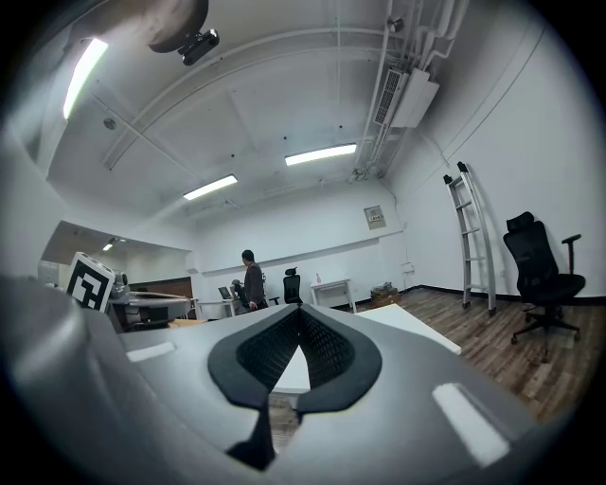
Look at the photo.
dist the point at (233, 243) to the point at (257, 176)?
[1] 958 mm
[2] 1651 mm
[2] 1651 mm
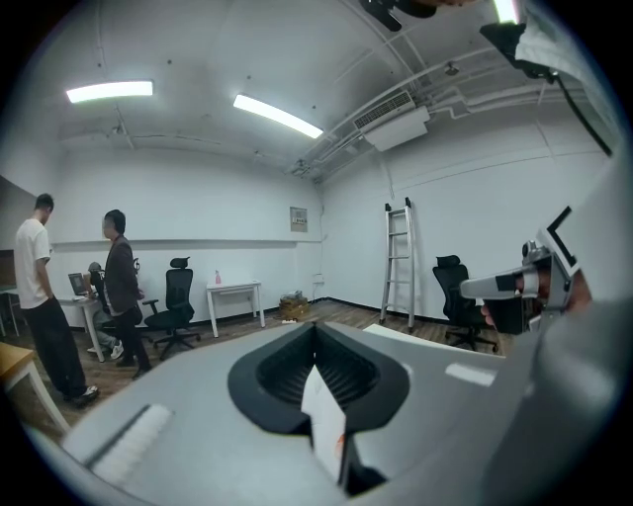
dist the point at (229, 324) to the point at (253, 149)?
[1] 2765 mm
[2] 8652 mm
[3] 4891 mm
[1] 2765 mm
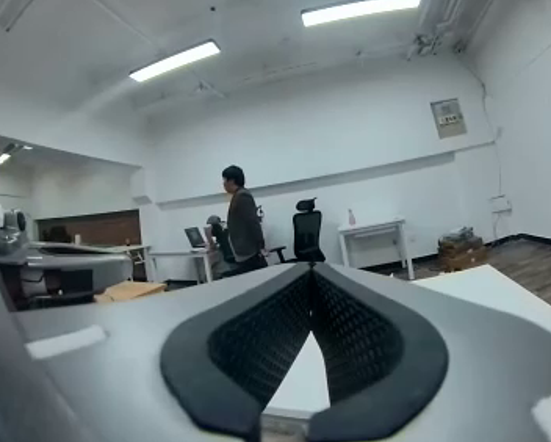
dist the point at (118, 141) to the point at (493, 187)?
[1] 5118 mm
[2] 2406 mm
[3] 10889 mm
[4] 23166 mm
[1] 5118 mm
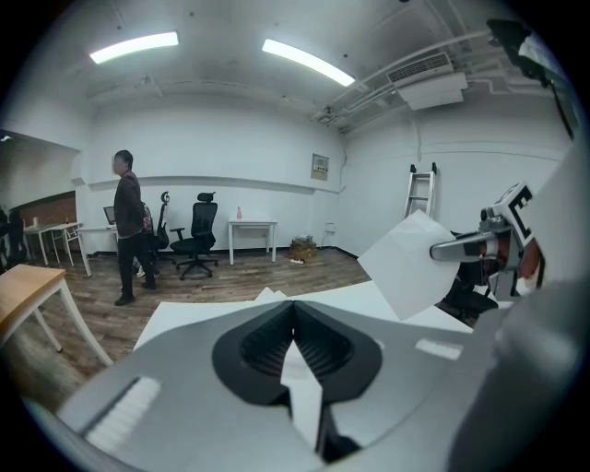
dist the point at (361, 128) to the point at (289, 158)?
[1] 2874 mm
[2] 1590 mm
[2] 1590 mm
